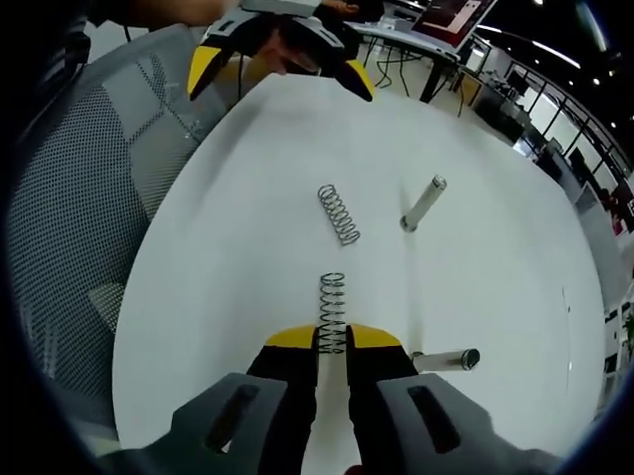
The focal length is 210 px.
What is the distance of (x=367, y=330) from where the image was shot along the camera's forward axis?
0.10m

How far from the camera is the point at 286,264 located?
0.15m

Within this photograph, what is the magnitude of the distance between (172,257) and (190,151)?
151 mm

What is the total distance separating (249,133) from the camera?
0.23m

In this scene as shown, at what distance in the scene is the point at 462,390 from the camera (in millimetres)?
101

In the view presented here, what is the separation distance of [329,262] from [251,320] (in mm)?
67

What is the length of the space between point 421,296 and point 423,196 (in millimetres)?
77

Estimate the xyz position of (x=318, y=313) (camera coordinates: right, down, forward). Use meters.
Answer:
(0.001, 0.049, 0.130)

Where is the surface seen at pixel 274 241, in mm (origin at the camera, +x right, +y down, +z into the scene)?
(-31, 3, 155)

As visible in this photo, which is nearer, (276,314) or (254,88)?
(276,314)

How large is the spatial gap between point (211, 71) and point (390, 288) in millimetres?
207

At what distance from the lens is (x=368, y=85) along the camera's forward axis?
0.16 metres

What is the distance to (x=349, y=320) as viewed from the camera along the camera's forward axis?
130mm

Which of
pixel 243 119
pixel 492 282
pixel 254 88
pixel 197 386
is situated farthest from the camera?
pixel 254 88

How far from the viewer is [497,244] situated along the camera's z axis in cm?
18.2

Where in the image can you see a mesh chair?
[87, 198]

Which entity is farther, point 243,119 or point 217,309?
point 243,119

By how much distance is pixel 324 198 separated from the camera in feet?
0.59
